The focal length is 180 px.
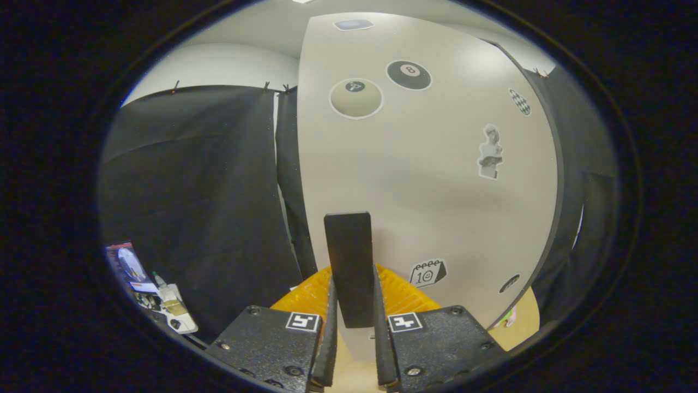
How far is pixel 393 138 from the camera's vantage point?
0.543ft

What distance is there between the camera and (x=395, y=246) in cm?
17.5

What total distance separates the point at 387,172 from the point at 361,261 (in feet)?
0.322

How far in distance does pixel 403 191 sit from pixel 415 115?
0.319 ft

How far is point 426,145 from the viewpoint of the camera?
166 mm

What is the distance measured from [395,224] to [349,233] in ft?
0.212

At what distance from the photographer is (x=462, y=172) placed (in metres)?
0.167

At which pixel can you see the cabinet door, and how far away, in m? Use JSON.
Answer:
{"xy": [425, 180], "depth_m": 0.169}

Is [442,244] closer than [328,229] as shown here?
No

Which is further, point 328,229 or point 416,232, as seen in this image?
point 416,232

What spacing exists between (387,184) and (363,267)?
92 mm

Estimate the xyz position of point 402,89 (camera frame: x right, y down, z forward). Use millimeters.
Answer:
(55, -142, 157)

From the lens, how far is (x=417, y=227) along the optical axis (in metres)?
0.173

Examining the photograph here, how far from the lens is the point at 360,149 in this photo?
0.166m

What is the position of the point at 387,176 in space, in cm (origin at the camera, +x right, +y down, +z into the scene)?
(3.3, -2.5, 16.9)

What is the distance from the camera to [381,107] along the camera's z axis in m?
0.161

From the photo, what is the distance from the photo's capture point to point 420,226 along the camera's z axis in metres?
0.173
